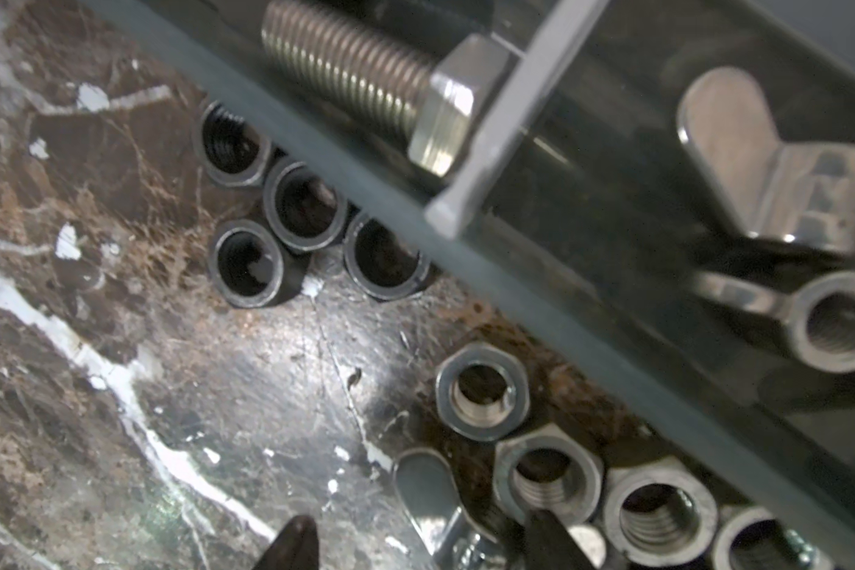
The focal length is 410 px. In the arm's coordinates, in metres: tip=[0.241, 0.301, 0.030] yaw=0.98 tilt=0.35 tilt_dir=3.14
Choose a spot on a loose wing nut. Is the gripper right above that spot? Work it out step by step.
Loose wing nut: pixel (443, 520)
Spot straight below the gripper: (424, 513)
Offset right in the picture ≈ 0.005 m
Offset up in the picture ≈ -0.002 m
Picture right, in the arm's axes = (cos(yaw), sin(yaw)) = (cos(0.98), sin(0.98)) = (0.557, 0.830)
Picture up, in the arm's axes = (-sin(yaw), cos(yaw)) = (-0.830, 0.557)
Move = offset right × picture right + offset up × picture up = 0.005 × (0.557, 0.830) + (-0.002) × (-0.830, 0.557) = (0.004, 0.003) m
Target = tip + move = (0.241, 0.301) + (0.004, 0.003) = (0.245, 0.304) m
Distance to move = √(0.004² + 0.003²) = 0.005 m
Lined up (within 0.02 m)? 0.005 < 0.02, so yes
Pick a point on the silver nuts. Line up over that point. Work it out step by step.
Silver nuts: pixel (481, 391)
Spot straight below the gripper: (424, 513)
Offset right in the picture ≈ 0.012 m
Offset up in the picture ≈ 0.026 m
Picture right, in the arm's axes = (cos(yaw), sin(yaw)) = (cos(0.98), sin(0.98)) = (0.557, 0.830)
Picture up, in the arm's axes = (-sin(yaw), cos(yaw)) = (-0.830, 0.557)
Move = offset right × picture right + offset up × picture up = 0.012 × (0.557, 0.830) + 0.026 × (-0.830, 0.557) = (-0.015, 0.024) m
Target = tip + move = (0.241, 0.301) + (-0.015, 0.024) = (0.226, 0.325) m
Distance to move = √((-0.015)² + 0.024²) = 0.028 m
Lined up before the move (within 0.02 m)? 0.028 ≥ 0.02, so no
